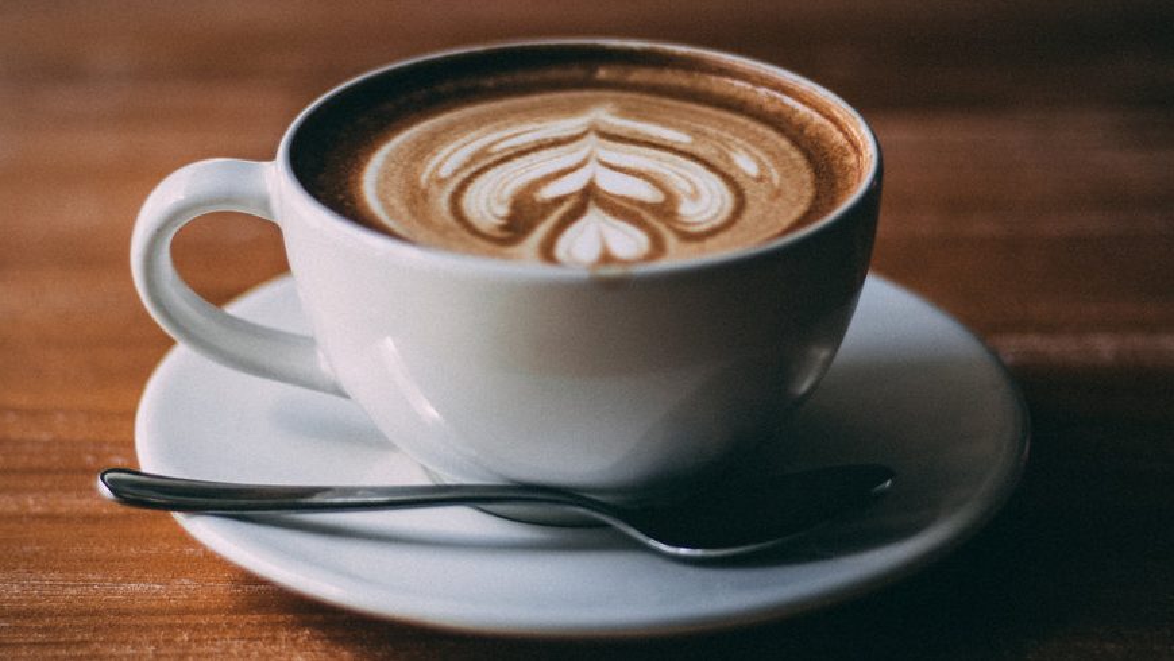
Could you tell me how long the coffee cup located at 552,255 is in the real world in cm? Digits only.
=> 12.5
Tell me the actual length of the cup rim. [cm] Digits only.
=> 9.2
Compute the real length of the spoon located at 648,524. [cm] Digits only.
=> 12.8
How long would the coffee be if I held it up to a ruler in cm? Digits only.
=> 10.6
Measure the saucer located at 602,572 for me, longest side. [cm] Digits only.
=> 14.1
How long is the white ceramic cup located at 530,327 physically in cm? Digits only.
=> 11.2
